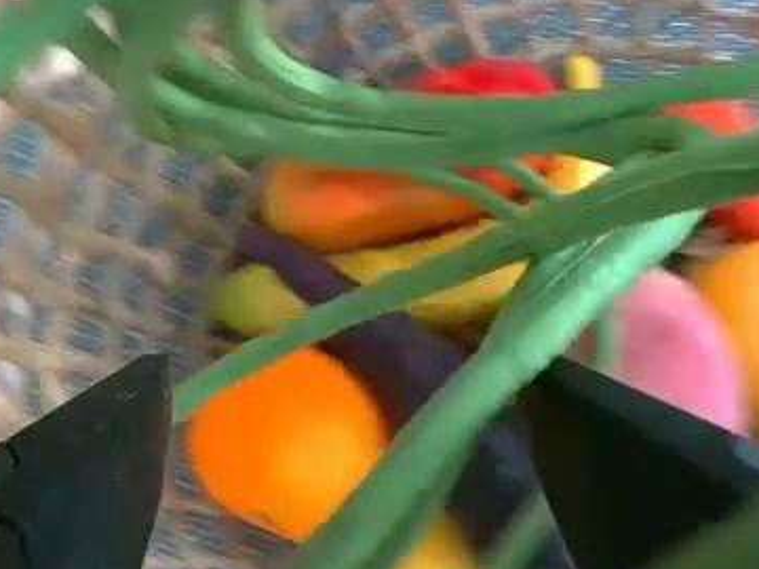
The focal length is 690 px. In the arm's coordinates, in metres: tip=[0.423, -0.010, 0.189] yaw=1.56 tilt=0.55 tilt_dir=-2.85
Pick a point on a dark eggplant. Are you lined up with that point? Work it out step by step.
Dark eggplant: at (414, 378)
Spot straight below the gripper: (384, 374)
Offset right in the picture ≈ 0.009 m
Offset up in the picture ≈ -0.001 m
Picture right, in the arm's axes = (cos(yaw), sin(yaw)) = (cos(1.56), sin(1.56)) = (0.011, 1.000)
Picture up, in the arm's axes = (-sin(yaw), cos(yaw)) = (-1.000, 0.011)
Move = offset right × picture right + offset up × picture up = 0.009 × (0.011, 1.000) + (-0.001) × (-1.000, 0.011) = (0.001, 0.009) m
New position = tip + move = (0.423, -0.010) + (0.001, 0.009) = (0.424, -0.001) m
Length of the move = √(0.001² + 0.009²) = 0.009 m
Lined up (within 0.02 m)? 0.009 < 0.02, so yes
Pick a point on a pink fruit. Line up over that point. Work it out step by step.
Pink fruit: at (667, 357)
Spot straight below the gripper: (384, 374)
Offset right in the picture ≈ 0.086 m
Offset up in the picture ≈ 0.006 m
Picture right, in the arm's axes = (cos(yaw), sin(yaw)) = (cos(1.56), sin(1.56)) = (0.011, 1.000)
Picture up, in the arm's axes = (-sin(yaw), cos(yaw)) = (-1.000, 0.011)
Move = offset right × picture right + offset up × picture up = 0.086 × (0.011, 1.000) + 0.006 × (-1.000, 0.011) = (-0.005, 0.086) m
New position = tip + move = (0.423, -0.010) + (-0.005, 0.086) = (0.418, 0.076) m
Length of the move = √((-0.005)² + 0.086²) = 0.086 m
Lined up before the move (within 0.02 m)? 0.086 ≥ 0.02, so no
